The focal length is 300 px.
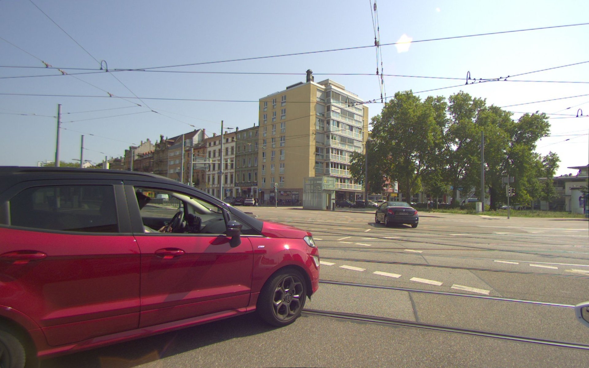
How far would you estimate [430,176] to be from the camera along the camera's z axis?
50.9 m

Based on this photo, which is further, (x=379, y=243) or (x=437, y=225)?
(x=437, y=225)

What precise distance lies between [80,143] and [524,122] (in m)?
67.4

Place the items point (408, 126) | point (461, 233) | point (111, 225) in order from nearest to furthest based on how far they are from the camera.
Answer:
1. point (111, 225)
2. point (461, 233)
3. point (408, 126)

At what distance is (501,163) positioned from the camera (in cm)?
5045

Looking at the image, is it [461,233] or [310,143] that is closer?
[461,233]

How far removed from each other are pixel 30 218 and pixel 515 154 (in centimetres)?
6124

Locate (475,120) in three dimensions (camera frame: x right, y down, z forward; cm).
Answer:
(3085, -1085, 5198)

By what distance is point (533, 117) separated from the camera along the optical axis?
174 ft

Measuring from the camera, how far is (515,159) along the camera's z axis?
48883 mm

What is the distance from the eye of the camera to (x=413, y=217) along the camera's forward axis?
15.8 meters

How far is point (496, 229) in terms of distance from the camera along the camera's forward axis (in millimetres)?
14619

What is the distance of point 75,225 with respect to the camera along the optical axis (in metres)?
2.94

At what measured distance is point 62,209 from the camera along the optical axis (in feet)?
8.12

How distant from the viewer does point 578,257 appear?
7.65 metres

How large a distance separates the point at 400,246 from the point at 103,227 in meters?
7.71

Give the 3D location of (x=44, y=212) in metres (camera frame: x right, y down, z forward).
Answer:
(-1.86, 0.19, 2.23)

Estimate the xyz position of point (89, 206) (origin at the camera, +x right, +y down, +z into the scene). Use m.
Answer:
(-2.19, 0.21, 3.19)

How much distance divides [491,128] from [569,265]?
49552 mm

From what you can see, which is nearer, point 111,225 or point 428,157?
point 111,225

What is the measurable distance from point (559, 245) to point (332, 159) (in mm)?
50378

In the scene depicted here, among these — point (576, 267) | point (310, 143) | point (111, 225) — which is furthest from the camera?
point (310, 143)

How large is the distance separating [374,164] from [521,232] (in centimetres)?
3825
